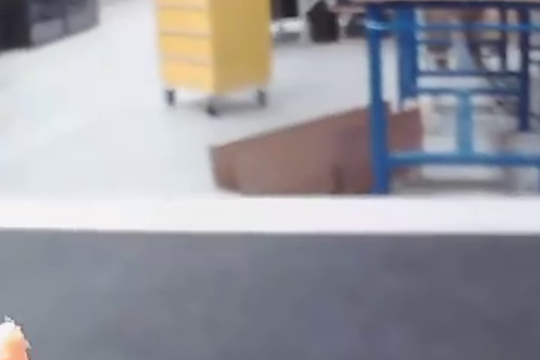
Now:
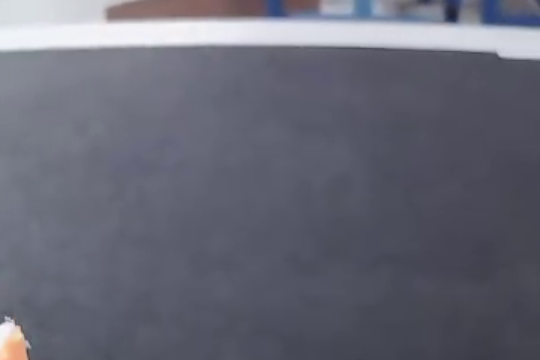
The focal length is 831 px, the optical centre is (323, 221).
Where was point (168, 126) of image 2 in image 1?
[294, 330]
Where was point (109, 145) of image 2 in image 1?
[239, 351]
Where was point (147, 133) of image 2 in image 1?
[274, 339]
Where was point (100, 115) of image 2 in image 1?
[227, 315]
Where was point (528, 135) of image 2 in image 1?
out of view
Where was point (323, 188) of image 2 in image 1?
out of view
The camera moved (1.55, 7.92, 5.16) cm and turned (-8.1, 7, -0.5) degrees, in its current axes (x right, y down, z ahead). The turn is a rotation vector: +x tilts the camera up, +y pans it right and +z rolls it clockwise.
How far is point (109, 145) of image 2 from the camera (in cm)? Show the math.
Same point in image 1: (239, 351)
Lens distortion: too large to triangulate
Estimated depth: about 69.6 cm
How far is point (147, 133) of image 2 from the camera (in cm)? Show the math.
Same point in image 1: (274, 339)
Lens distortion: too large to triangulate
Estimated depth: about 71.8 cm
